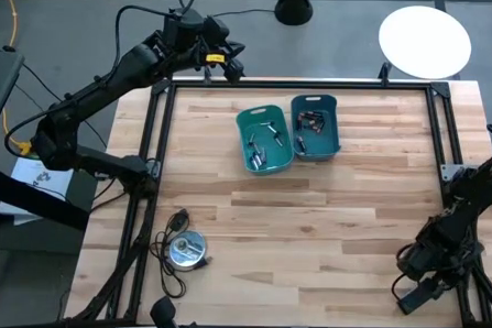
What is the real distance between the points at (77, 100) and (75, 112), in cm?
2.5
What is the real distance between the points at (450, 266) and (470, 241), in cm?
9.3
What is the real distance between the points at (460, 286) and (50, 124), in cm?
97.5
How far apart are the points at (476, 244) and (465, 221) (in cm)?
17.3
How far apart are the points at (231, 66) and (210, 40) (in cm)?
7.0
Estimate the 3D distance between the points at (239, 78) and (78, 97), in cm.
31.9
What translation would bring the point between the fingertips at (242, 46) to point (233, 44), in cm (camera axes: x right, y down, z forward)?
-1.7, 0.2, -2.7
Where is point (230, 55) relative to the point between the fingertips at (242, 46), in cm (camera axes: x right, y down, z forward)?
-1.8, 3.8, -6.8
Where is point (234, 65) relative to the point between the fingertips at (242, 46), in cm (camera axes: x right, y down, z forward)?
-0.2, 6.9, -10.3
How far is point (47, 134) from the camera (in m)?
0.679
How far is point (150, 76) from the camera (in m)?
0.683
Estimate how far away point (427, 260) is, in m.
0.778
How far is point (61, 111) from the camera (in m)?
0.639
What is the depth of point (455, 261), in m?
0.820
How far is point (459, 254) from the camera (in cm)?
85.6
